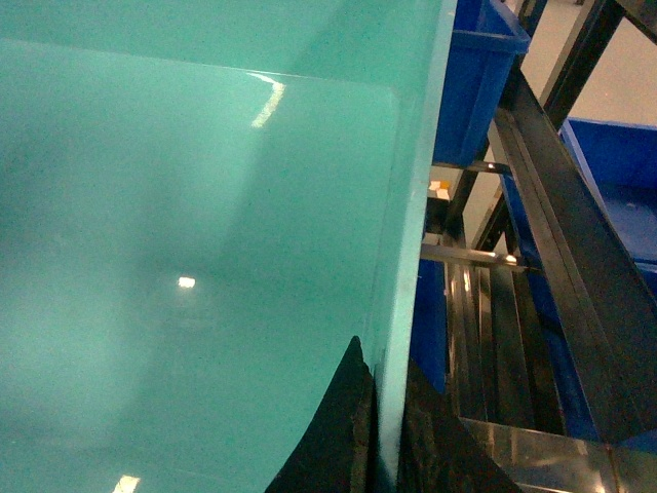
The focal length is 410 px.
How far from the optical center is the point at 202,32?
0.203 m

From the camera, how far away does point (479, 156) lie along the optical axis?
689 mm

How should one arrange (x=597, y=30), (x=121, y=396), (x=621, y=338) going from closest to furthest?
(x=121, y=396)
(x=621, y=338)
(x=597, y=30)

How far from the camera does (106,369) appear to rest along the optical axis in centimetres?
17.2

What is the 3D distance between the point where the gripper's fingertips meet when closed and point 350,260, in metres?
0.086

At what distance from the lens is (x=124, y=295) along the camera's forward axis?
0.598 feet

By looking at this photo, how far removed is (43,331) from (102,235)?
47 millimetres

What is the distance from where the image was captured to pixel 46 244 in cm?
19.1

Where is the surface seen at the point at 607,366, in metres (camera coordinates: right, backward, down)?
(0.239, -0.366, 0.098)

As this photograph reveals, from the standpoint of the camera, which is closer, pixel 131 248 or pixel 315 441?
pixel 315 441

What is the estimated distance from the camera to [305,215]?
0.631ft

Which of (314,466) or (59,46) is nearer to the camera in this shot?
(314,466)

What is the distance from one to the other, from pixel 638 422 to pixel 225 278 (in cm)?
31.6

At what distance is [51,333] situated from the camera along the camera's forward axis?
6.97 inches

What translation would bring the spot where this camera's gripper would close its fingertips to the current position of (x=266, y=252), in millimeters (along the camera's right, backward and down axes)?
(-41, -86, -24)

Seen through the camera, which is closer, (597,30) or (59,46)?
(59,46)

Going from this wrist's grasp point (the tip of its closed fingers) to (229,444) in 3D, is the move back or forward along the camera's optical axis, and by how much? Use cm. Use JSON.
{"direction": "forward", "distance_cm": 6.0}

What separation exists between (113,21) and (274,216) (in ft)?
0.429

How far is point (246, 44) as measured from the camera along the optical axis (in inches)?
8.01

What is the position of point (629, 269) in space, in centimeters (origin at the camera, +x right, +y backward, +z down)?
(27.9, -39.5, 1.4)

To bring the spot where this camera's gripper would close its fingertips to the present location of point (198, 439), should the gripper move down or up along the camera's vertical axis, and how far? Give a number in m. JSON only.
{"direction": "down", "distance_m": 0.049}

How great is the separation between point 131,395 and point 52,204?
0.333 feet

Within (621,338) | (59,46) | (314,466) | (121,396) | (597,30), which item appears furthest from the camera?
(597,30)

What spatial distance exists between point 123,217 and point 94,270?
2.8 cm

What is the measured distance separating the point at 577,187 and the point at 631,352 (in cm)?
25.0

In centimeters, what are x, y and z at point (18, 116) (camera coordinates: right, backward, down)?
(-16.4, -21.4, -7.2)

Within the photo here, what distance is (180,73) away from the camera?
215 millimetres
